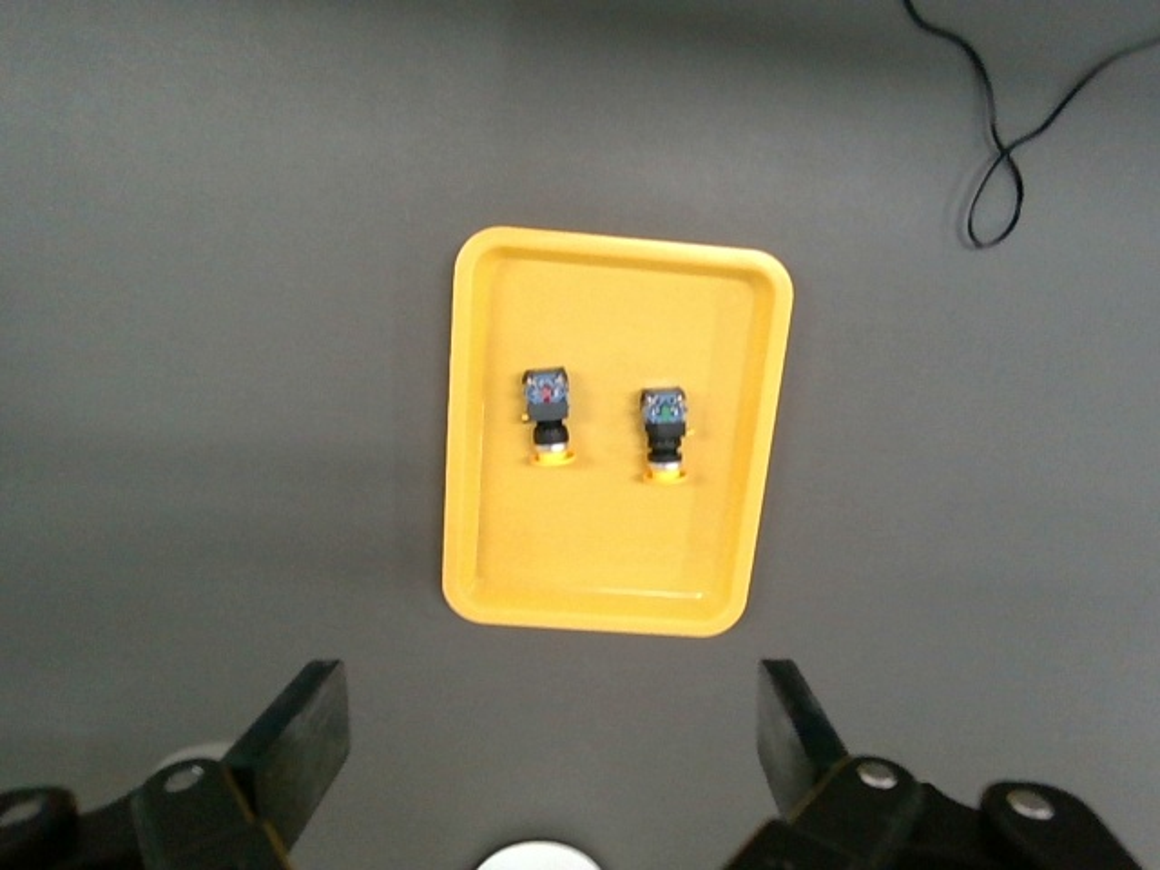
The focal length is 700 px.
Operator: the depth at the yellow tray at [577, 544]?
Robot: Estimated at 62.8 cm.
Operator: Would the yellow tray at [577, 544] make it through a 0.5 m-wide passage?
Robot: Yes.
